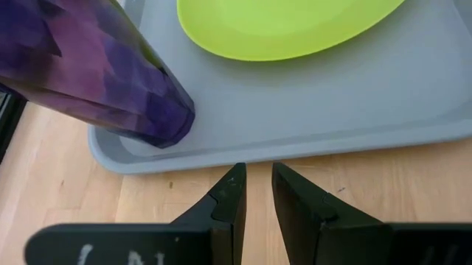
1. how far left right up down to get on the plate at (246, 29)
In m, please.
0.002 to the left; 0.073 up
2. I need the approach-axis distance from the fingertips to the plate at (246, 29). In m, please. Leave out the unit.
0.164
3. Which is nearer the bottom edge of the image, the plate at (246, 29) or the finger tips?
the finger tips
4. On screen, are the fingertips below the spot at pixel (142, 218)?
no
